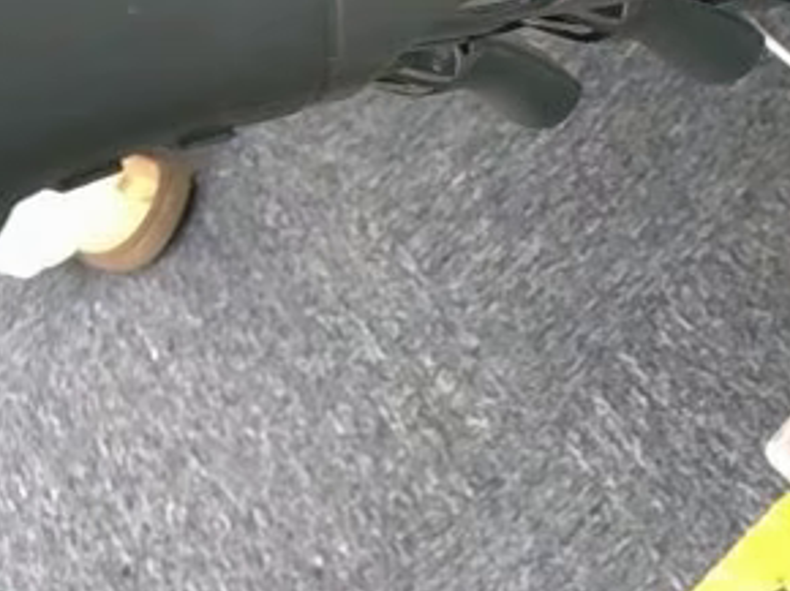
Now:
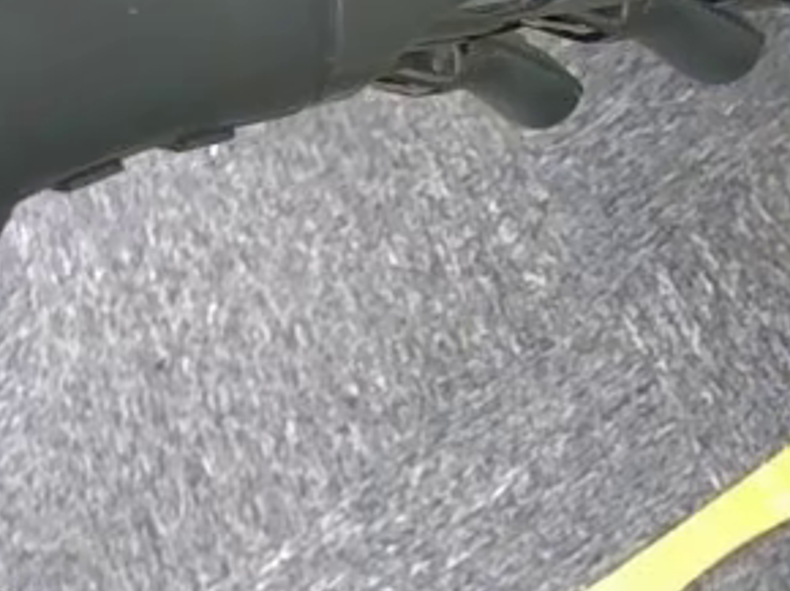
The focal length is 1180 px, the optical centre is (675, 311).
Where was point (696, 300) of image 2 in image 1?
[632, 416]
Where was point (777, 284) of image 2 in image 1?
[706, 386]
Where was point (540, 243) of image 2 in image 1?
[478, 388]
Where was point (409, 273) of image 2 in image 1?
[357, 439]
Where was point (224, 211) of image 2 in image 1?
[172, 411]
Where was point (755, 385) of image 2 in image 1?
[701, 485]
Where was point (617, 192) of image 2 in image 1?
[543, 327]
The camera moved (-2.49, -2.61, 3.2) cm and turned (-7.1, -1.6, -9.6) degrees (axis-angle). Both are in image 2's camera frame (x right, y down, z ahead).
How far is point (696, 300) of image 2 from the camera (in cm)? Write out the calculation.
Same point in image 1: (632, 416)
Lens distortion: small
Without the rotation = (632, 416) rotated by (7.1, 1.6, 9.6) degrees = (660, 264)
Disparity in x = 660 - 696 = -36 px
Pixels from centre = 660 - 675 = -15 px
Depth = (focal length × move right - pixels from centre × move ahead) / disparity = (1180 × (-2.49) - (-15) × 3.2) / (-36) = (-2938.2 - (-48)) / (-36) = -2890.2 / (-36) = 80.3 cm
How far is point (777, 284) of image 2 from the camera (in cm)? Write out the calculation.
Same point in image 1: (706, 386)
Lens distortion: small
Without the rotation = (706, 386) rotated by (7.1, 1.6, 9.6) degrees = (738, 247)
Disparity in x = 738 - 777 = -39 px
Pixels from centre = 738 - 675 = 63 px
Depth = (focal length × move right - pixels from centre × move ahead) / disparity = (1180 × (-2.49) - 63 × 3.2) / (-39) = (-2938.2 - 201.6) / (-39) = -3139.8 / (-39) = 80.5 cm
